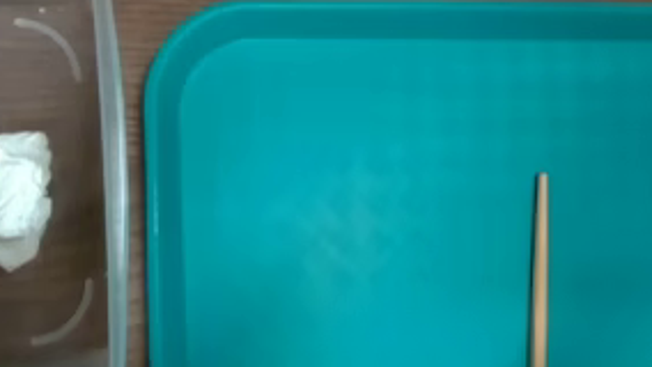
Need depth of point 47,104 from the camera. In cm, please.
33.6 cm.
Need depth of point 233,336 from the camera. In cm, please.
33.7 cm.
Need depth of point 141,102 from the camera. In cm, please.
34.4 cm.
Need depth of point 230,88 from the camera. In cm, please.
35.0 cm.
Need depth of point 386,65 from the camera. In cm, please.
36.5 cm.
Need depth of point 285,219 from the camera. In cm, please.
34.8 cm.
